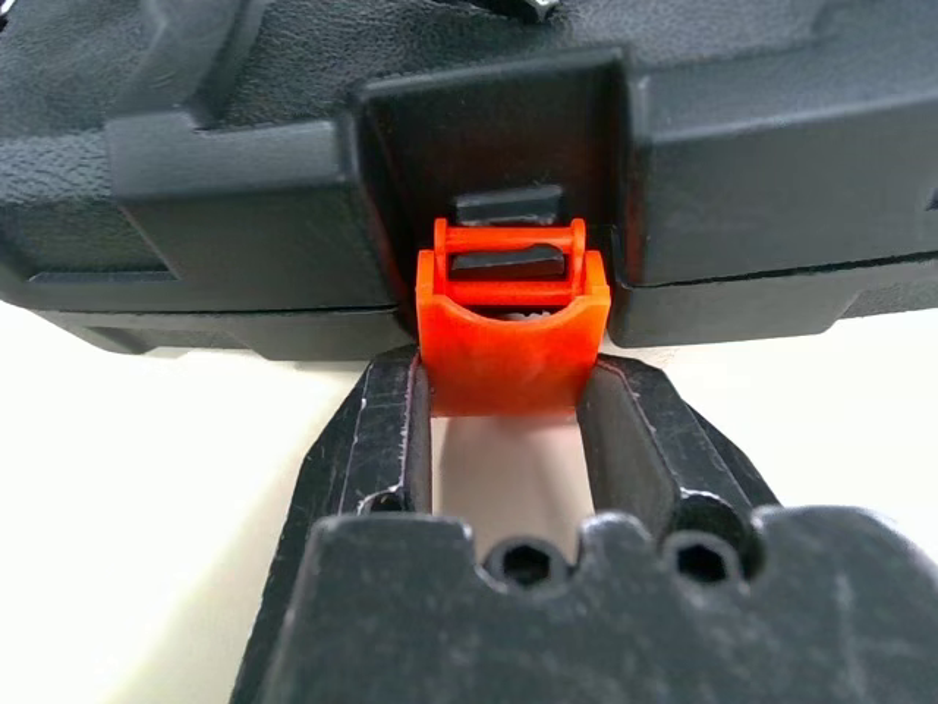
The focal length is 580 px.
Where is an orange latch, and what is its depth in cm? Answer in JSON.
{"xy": [490, 365], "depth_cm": 8.5}
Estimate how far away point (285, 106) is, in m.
0.07
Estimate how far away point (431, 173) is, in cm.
7.6
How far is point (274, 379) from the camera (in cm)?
12.0
